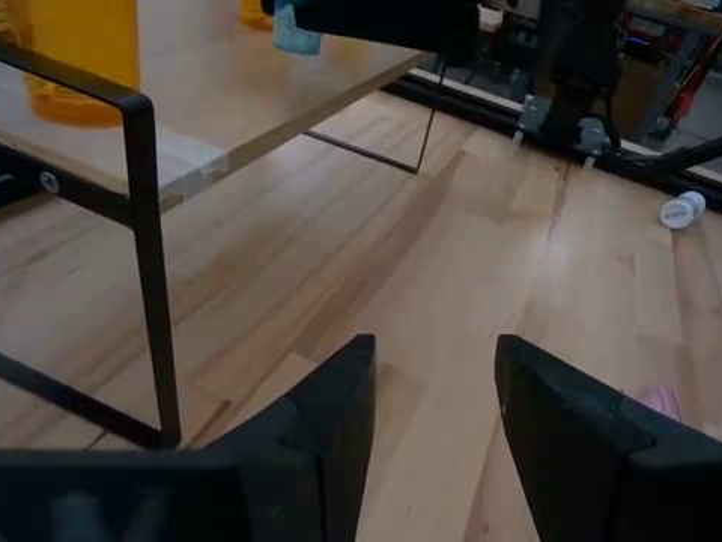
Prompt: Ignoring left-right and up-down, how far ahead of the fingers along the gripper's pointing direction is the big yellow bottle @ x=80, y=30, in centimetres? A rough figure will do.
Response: 9

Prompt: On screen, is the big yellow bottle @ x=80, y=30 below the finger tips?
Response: no

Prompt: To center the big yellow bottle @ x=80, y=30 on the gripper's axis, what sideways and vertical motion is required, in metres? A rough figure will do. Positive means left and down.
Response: 0.12, -0.08

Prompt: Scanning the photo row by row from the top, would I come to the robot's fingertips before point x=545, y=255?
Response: no

